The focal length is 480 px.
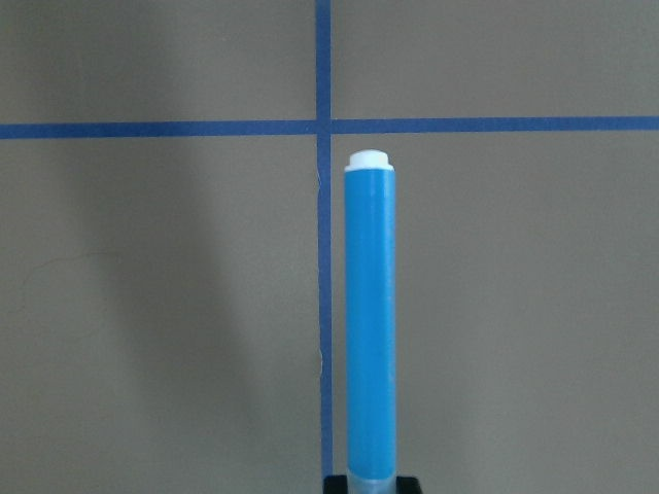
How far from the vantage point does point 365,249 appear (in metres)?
0.132

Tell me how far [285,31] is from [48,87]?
16.1 cm

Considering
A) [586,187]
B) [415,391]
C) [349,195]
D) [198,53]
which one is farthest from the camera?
[415,391]

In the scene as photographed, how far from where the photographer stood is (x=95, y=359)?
381 mm

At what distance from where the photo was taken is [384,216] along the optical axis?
0.435 feet

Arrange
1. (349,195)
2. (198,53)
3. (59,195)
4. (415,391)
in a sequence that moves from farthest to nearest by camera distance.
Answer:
(415,391) → (59,195) → (198,53) → (349,195)

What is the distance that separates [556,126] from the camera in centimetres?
34.4

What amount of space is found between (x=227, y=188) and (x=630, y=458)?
0.454 metres

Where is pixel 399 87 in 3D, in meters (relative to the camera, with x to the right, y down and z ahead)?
(0.048, -0.109, 0.328)

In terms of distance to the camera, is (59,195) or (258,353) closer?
(59,195)

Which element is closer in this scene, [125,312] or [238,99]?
[238,99]

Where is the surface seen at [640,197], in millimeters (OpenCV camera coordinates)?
(242, -37, 368)

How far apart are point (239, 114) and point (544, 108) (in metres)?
0.216

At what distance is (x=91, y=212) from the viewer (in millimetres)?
342

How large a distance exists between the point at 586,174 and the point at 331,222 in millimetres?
196

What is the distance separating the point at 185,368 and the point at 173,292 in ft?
0.225

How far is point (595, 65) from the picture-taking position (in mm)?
332

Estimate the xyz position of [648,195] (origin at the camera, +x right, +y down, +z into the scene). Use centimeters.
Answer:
(24.7, -3.9, 36.7)

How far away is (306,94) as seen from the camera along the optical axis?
1.066ft

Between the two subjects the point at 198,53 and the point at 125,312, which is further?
the point at 125,312

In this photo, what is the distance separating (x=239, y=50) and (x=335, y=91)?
6.8 cm

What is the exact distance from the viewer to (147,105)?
320 millimetres

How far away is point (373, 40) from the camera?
0.317 meters
